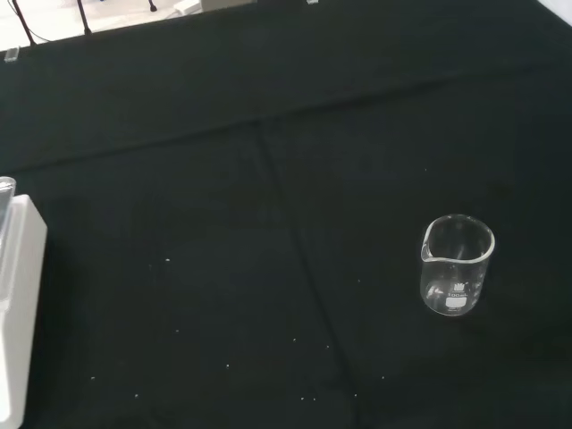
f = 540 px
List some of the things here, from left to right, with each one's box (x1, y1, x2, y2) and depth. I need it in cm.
- white foam box: [0, 195, 47, 429], 50.2 cm
- clear glass container: [0, 177, 16, 309], 53.4 cm
- clear glass beaker: [0, 177, 16, 246], 53.4 cm
- clear glass beaker: [420, 214, 495, 316], 46.6 cm

